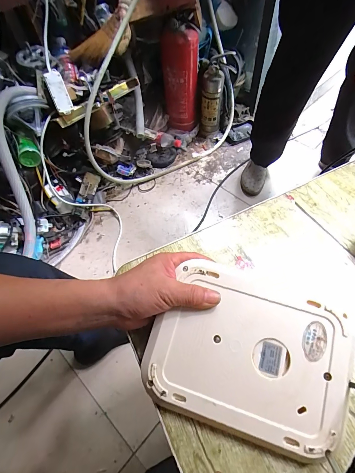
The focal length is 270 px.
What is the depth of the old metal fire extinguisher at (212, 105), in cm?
119.6
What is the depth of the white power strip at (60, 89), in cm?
87.8
